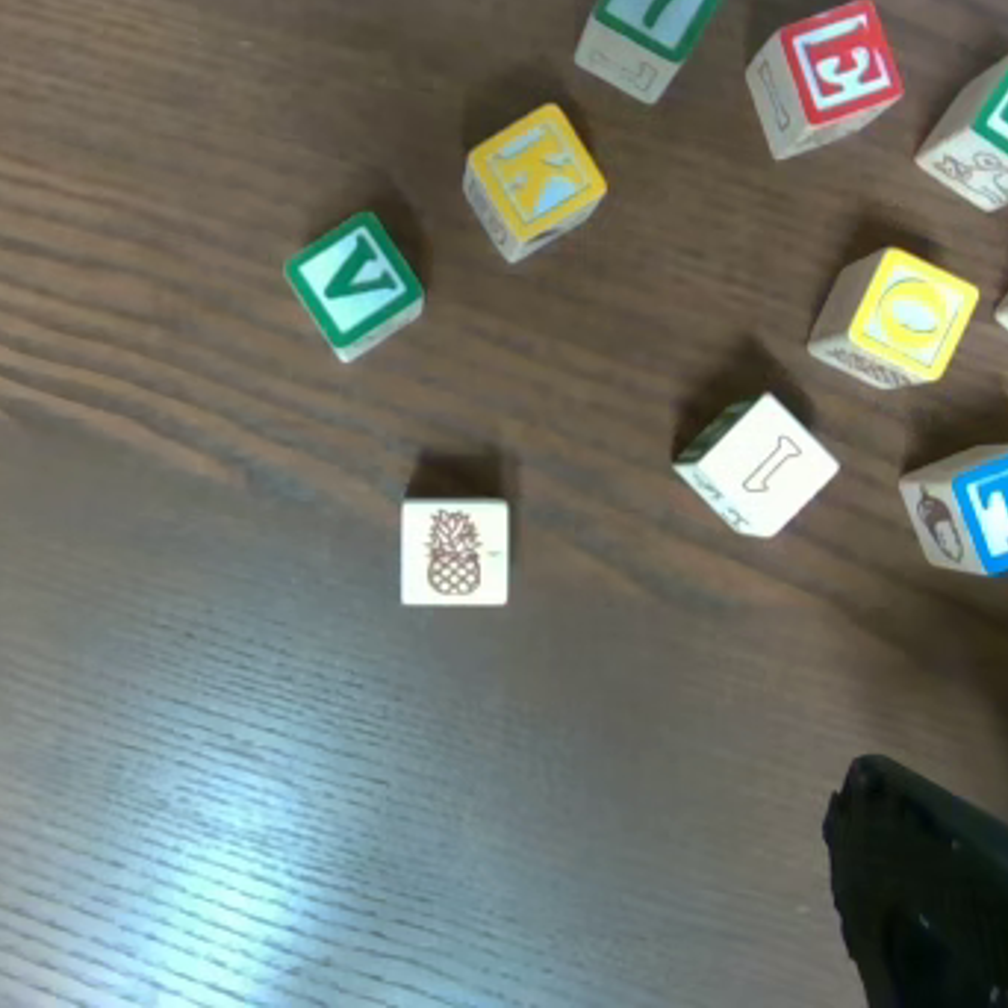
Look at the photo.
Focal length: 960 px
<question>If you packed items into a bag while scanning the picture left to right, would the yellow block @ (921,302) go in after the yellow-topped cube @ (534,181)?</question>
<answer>yes</answer>
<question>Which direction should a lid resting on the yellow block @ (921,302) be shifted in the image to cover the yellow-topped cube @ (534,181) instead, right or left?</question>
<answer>left</answer>
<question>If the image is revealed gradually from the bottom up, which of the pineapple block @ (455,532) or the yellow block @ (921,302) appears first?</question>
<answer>the pineapple block</answer>
